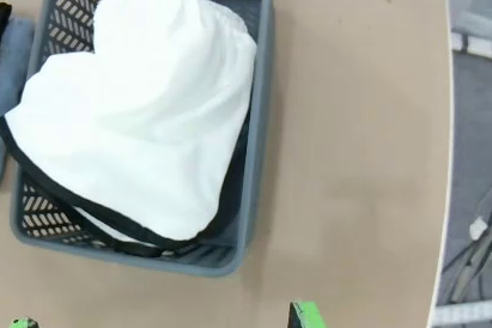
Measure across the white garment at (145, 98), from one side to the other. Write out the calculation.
True size ≈ 16.5 cm
Edge pixels: (76, 53), (231, 155)
Size in pixels = √((231 − 76)² + (155 − 53)²) = 186 px
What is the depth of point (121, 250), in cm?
39.0
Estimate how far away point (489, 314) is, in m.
1.121
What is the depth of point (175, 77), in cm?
32.6
